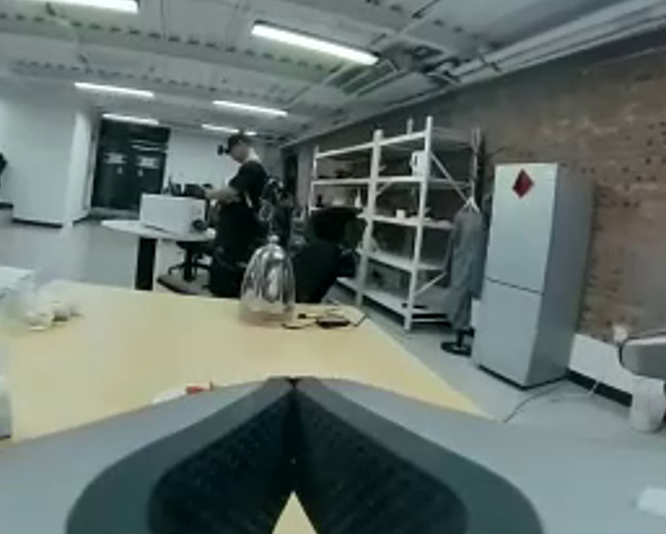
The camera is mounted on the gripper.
Operator: Estimate how far the point at [379, 208] lies from the point at [42, 94] in the physical scene. Answer in a sentence.
Robot: A straight line from the point at [42, 94] to the point at [379, 208] would be 4.89 m long.
Operator: The point at [242, 257] to the point at [369, 92], how far? Answer in a sentence.
Robot: Measured in 3D, the distance from the point at [242, 257] to the point at [369, 92] is 2.91 m.
Operator: What's the depth to the point at [42, 94]? Answer in a sentence.
Robot: The z-distance from the camera to the point at [42, 94] is 4.19 m.
Operator: Give me the depth of the point at [369, 92]. Answer in a sentence.
Robot: The camera sees the point at [369, 92] at a depth of 4.49 m.
Operator: Length of the straight line joining the point at [558, 421] and the point at [97, 3]? Answer in a sentence.
Robot: The Euclidean distance from the point at [558, 421] to the point at [97, 3] measures 4.33 m.
Operator: Tell me how far into the scene the point at [558, 421] sits, measured from the camera. Answer in a sentence.
Robot: The distance from the camera to the point at [558, 421] is 2.19 m.
Operator: Relative to the camera, is the point at [379, 208] nearer than the point at [242, 257]?
Robot: no
